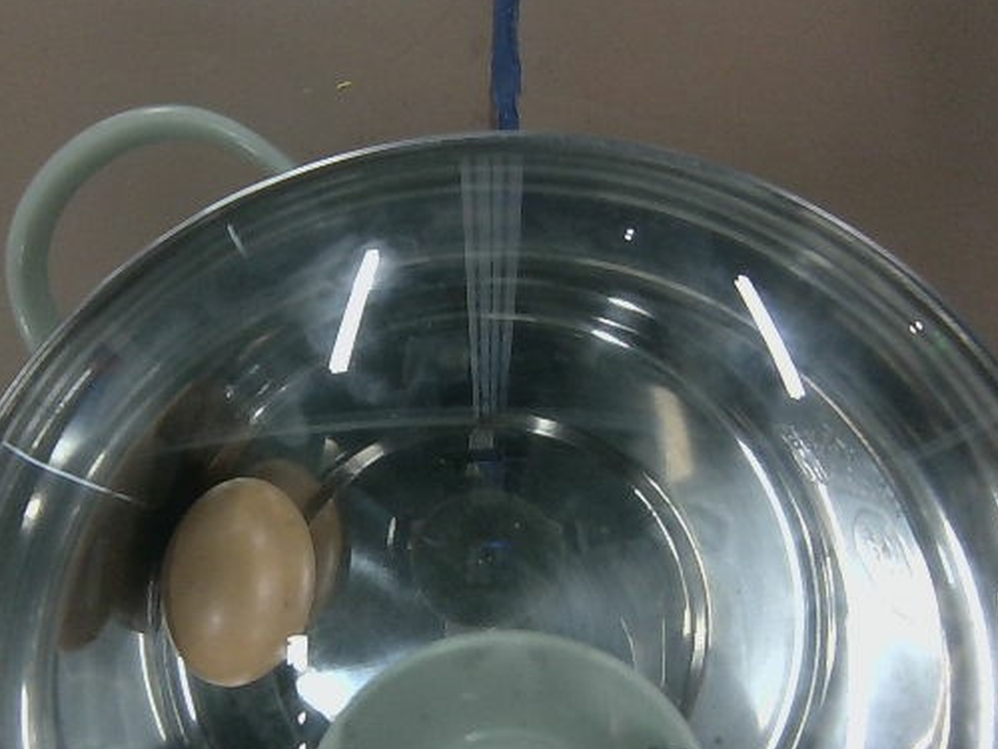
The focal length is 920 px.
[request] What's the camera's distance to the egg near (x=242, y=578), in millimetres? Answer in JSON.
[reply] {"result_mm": 246}
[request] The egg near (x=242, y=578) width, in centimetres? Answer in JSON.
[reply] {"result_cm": 4}
